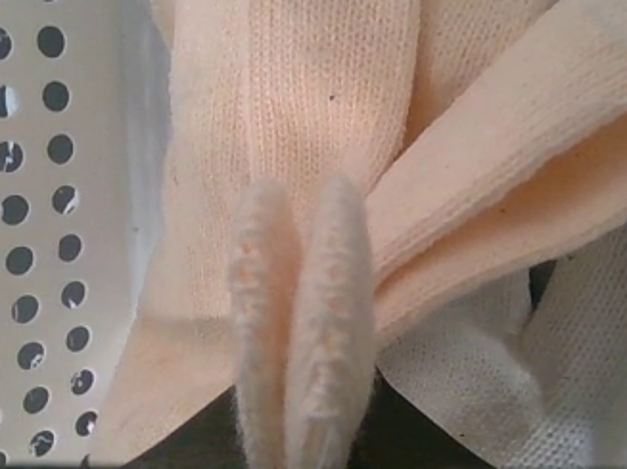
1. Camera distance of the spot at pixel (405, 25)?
4.9 inches.
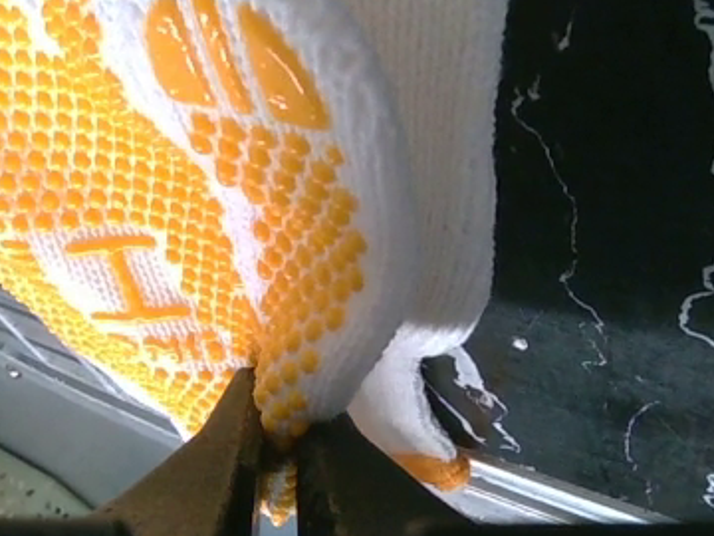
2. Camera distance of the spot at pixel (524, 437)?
6.8 inches.
